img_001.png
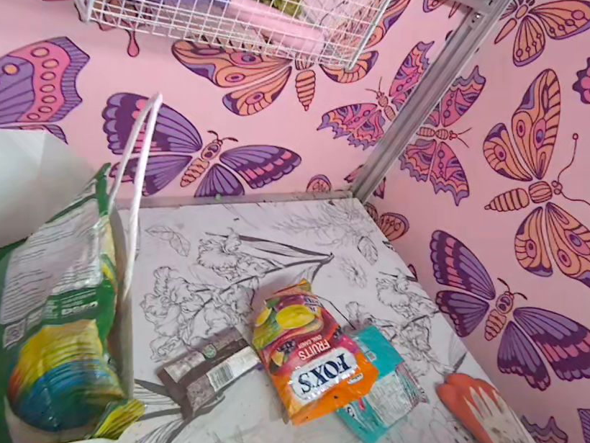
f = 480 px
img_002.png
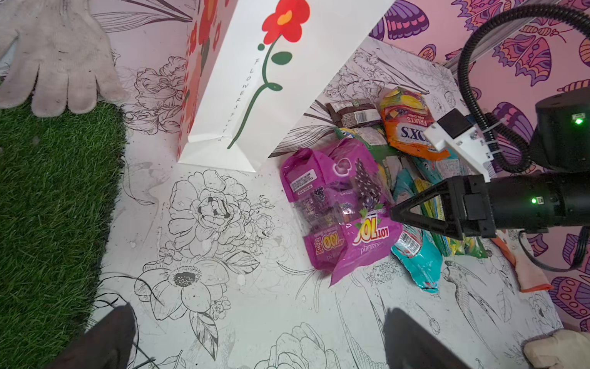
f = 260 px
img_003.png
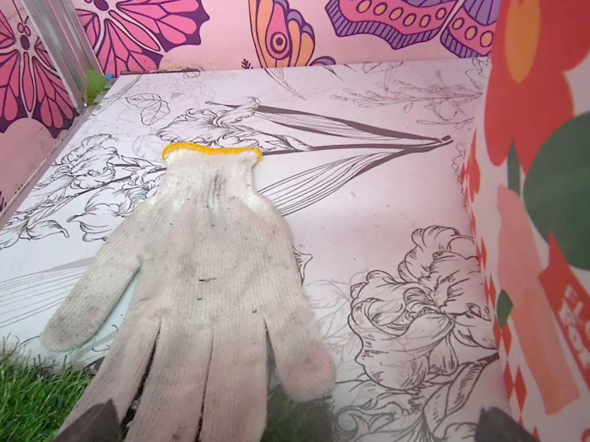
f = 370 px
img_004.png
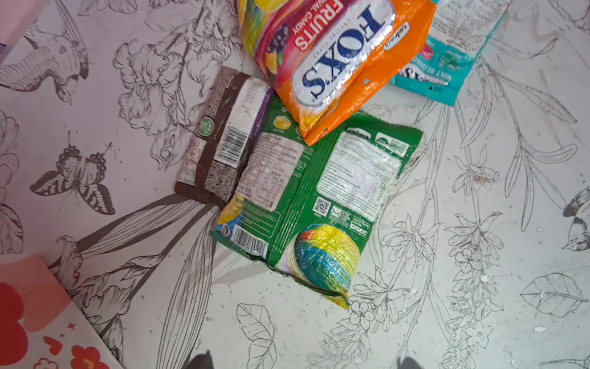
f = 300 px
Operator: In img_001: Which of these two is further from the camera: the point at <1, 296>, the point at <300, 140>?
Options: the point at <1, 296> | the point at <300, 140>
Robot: the point at <300, 140>
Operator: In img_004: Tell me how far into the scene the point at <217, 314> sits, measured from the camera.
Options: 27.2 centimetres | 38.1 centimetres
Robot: 27.2 centimetres
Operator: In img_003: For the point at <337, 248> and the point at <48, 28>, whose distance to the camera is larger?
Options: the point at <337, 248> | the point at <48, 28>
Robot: the point at <48, 28>
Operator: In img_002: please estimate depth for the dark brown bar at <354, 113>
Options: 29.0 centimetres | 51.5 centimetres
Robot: 51.5 centimetres
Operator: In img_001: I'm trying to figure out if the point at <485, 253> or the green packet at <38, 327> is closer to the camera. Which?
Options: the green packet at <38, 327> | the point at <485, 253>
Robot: the green packet at <38, 327>
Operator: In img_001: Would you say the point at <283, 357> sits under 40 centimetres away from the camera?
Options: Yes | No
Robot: No
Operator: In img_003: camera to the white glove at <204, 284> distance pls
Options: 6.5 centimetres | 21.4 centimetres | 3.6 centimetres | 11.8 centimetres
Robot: 21.4 centimetres
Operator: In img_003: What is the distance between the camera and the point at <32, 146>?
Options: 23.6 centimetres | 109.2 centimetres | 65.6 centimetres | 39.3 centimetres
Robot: 39.3 centimetres
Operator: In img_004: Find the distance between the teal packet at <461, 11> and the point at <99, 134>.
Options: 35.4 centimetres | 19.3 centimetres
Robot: 35.4 centimetres
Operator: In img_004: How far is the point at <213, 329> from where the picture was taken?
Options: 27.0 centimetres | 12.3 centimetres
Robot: 27.0 centimetres
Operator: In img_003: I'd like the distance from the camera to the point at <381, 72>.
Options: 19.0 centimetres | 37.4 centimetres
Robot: 37.4 centimetres
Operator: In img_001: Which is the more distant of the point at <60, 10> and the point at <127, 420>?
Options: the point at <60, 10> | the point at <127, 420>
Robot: the point at <60, 10>
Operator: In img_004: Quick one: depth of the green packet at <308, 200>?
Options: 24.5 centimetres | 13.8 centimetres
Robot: 24.5 centimetres
